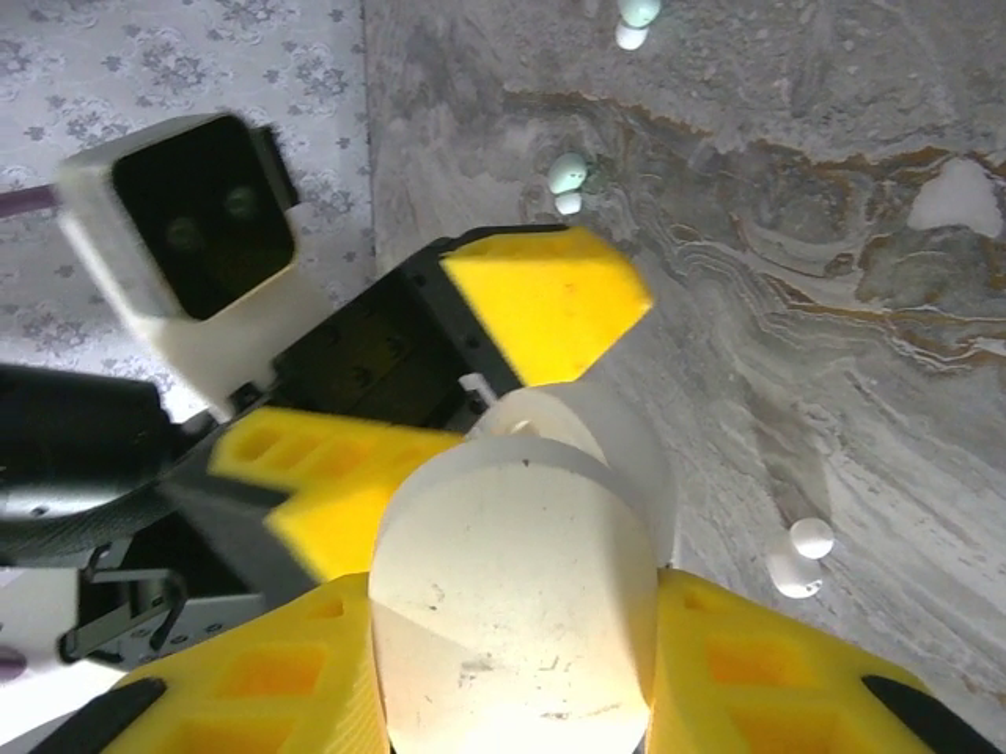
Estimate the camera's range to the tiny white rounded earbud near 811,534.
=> approximately 0.197 m
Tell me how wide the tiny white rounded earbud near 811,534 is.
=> approximately 0.013 m
